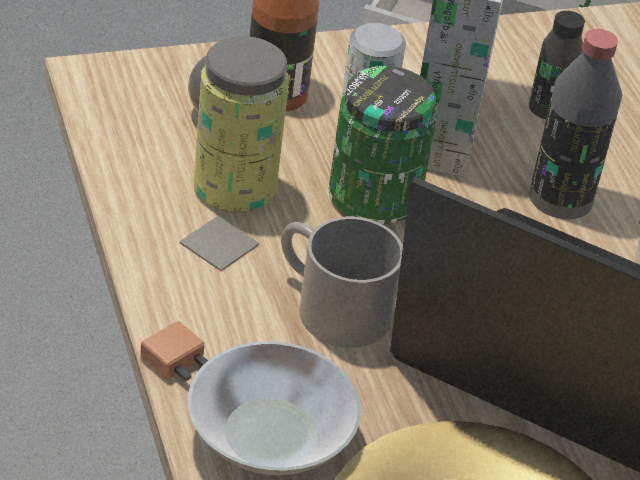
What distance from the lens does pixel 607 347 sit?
1.396 metres

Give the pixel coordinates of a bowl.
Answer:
(274,407)

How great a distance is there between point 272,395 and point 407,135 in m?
0.277

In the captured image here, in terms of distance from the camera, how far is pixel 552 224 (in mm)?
1703

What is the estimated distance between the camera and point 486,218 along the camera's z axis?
1369mm

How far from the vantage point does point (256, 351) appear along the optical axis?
1490 mm

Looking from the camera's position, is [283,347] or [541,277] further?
[283,347]

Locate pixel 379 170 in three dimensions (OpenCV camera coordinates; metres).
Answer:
(0.054, -0.063, 1.626)

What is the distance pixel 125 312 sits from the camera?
61.28 inches

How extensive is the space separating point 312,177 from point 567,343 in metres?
0.391

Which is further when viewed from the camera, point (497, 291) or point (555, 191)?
point (555, 191)

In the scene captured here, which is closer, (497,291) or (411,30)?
(497,291)

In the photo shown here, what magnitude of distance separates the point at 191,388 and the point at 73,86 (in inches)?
18.11

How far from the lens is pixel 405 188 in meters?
1.648

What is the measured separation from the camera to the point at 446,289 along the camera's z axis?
144.9cm

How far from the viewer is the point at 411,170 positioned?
1.636m

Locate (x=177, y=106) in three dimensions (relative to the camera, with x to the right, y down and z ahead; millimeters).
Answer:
(-142, -133, 1778)

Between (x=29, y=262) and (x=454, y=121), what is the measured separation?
1.275 meters
